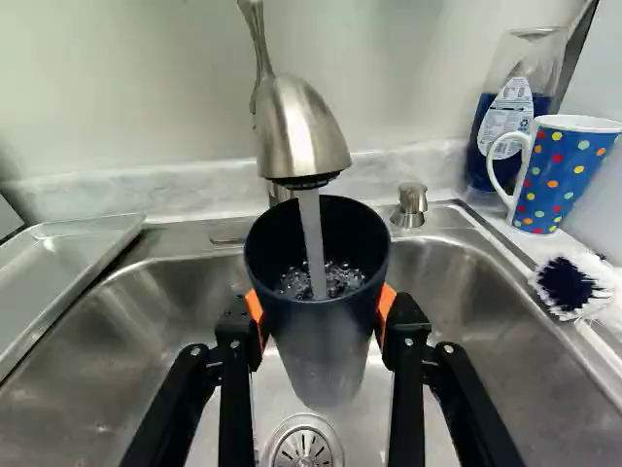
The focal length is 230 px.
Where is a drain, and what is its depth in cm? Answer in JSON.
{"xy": [304, 449], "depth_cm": 32.7}
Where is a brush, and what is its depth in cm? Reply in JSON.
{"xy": [571, 284], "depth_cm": 20.7}
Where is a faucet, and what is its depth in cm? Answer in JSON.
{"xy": [298, 131], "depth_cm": 11.7}
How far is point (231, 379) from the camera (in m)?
0.105
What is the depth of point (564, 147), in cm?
26.0
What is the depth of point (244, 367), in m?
0.111
